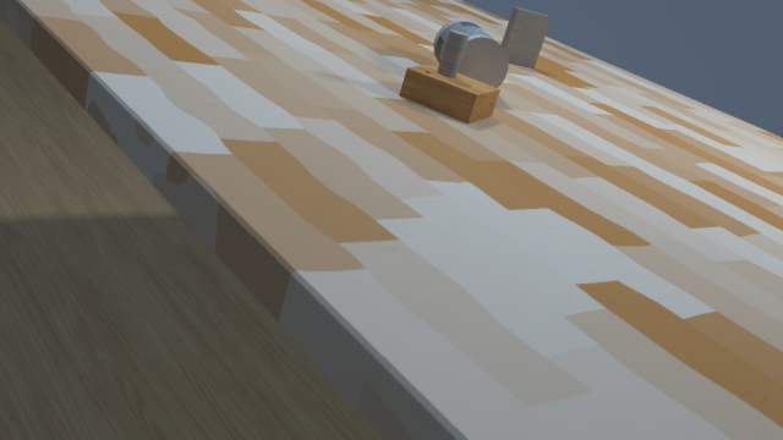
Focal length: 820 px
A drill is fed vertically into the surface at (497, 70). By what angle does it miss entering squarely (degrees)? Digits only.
90
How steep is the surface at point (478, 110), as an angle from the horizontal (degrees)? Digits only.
89
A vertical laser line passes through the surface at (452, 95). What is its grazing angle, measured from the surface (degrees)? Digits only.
0
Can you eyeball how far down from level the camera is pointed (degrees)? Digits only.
21
